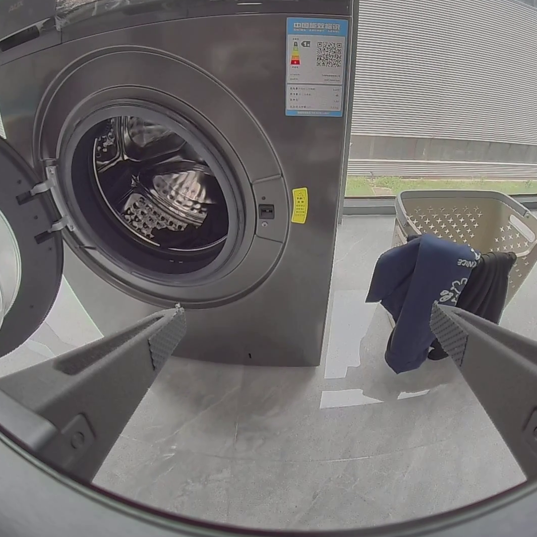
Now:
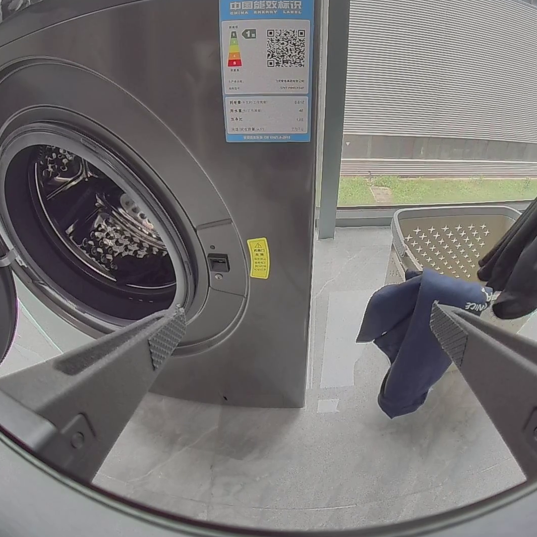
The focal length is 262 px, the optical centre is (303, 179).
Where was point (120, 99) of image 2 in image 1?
[206, 82]
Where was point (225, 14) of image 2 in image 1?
[290, 30]
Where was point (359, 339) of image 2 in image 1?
[368, 299]
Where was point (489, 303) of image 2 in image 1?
[477, 261]
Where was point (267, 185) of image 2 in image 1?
[311, 147]
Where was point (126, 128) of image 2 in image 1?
[207, 104]
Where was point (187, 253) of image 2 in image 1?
[242, 203]
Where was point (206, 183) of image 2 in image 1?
[266, 146]
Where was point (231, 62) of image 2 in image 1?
[292, 62]
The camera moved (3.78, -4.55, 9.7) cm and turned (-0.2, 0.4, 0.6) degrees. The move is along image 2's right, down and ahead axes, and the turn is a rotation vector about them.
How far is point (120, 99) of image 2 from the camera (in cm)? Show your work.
Same point in image 1: (206, 82)
Lens distortion: too large to triangulate
Estimated depth ≈ 18.9 cm
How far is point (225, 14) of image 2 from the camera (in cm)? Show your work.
Same point in image 1: (290, 30)
Lens distortion: too large to triangulate
Estimated depth ≈ 16.2 cm
